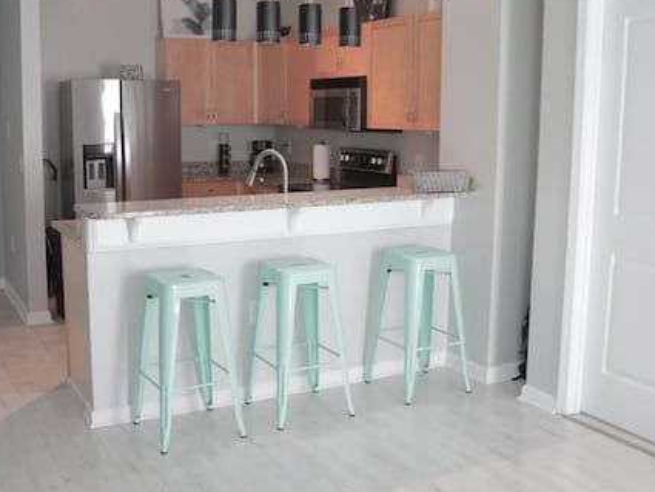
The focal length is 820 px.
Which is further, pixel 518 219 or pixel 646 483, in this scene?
pixel 518 219

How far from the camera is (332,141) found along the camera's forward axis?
22.0ft

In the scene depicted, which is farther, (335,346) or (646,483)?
(335,346)

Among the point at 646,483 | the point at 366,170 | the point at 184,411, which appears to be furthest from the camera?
the point at 366,170

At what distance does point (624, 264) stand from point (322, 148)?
3.14 m

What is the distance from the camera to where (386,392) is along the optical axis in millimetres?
4209

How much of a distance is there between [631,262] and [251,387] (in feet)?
6.07

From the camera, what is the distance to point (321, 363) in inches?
166

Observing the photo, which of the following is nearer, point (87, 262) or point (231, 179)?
point (87, 262)

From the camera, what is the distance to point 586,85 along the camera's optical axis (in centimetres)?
364

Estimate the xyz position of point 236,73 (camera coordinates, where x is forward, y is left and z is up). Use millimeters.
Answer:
(6835, 769, 1459)

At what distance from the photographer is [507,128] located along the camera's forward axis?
13.5 feet

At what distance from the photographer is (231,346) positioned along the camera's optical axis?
3.74 m

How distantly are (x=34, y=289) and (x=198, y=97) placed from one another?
2164mm

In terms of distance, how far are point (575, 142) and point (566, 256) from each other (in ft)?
1.75

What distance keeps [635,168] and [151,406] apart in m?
2.43

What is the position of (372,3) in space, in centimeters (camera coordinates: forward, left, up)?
(583, -32, 174)

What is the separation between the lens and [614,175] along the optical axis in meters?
3.64

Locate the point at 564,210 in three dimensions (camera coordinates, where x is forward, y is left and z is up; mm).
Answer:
(3837, -1107, 166)

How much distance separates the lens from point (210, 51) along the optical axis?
264 inches

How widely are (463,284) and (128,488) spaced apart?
2.12 meters

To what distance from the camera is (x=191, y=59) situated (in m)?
6.65

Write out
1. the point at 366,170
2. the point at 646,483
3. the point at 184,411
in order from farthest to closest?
the point at 366,170, the point at 184,411, the point at 646,483
